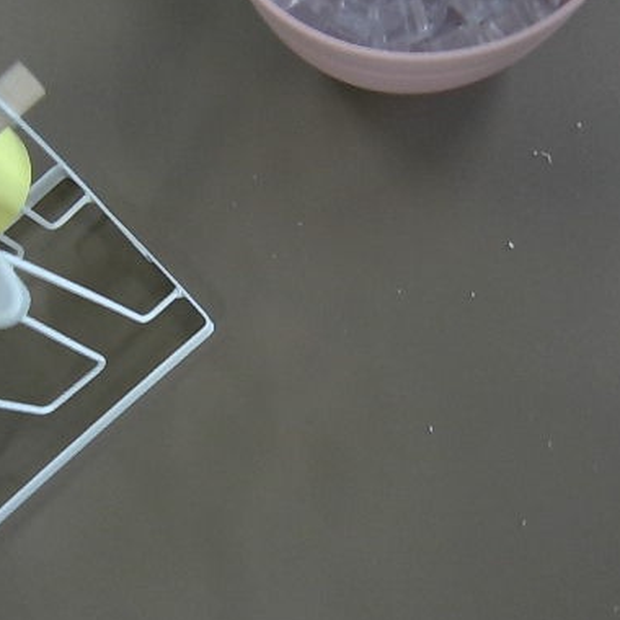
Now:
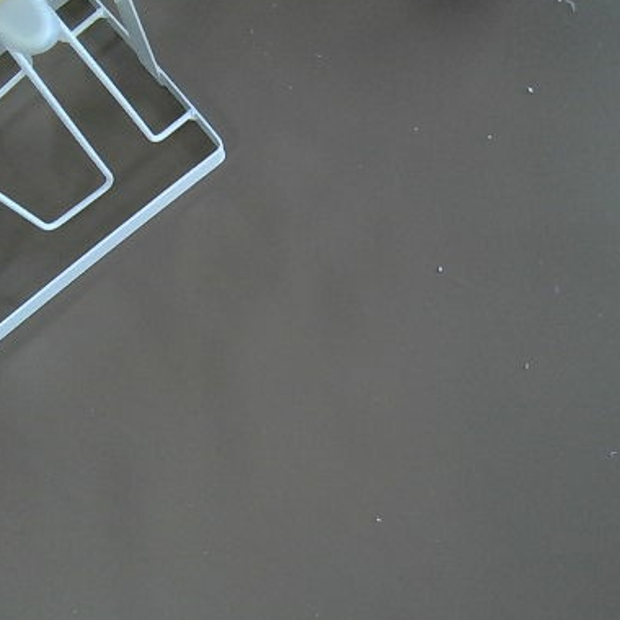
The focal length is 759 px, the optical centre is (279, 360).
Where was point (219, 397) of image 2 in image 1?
[218, 571]
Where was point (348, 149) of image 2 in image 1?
[333, 314]
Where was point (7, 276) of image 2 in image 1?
[8, 458]
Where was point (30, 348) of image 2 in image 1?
[32, 528]
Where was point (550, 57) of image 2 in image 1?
[529, 212]
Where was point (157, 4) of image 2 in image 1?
[142, 181]
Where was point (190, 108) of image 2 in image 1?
[176, 286]
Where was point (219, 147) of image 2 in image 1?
[208, 322]
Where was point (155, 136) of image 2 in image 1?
[143, 317]
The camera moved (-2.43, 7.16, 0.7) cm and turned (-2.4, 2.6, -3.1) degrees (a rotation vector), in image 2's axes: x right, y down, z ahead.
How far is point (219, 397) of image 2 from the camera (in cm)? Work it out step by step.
Match in image 1: (218, 571)
Lens distortion: small
With the camera's turn undone = (218, 571) rotated by (2.4, -2.6, 3.1) degrees = (174, 534)
Shift in y = 534 - 397 = 137 px
Pixels from centre = 534 - 360 = 174 px
Depth = (focal length × move down - pixels from centre × move ahead) / shift = (759 × 7.16 - 174 × 0.7) / 137 = (5434.44 - 121.8) / 137 = 5312.64 / 137 = 38.8 cm
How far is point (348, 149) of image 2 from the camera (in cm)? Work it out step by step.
Match in image 1: (333, 314)
Lens distortion: small
With the camera's turn undone = (333, 314) rotated by (2.4, -2.6, 3.1) degrees = (302, 284)
Shift in y = 284 - 149 = 135 px
Pixels from centre = 284 - 360 = -76 px
Depth = (focal length × move down - pixels from centre × move ahead) / shift = (759 × 7.16 - (-76) × 0.7) / 135 = (5434.44 - (-53.2)) / 135 = 5487.64 / 135 = 40.6 cm
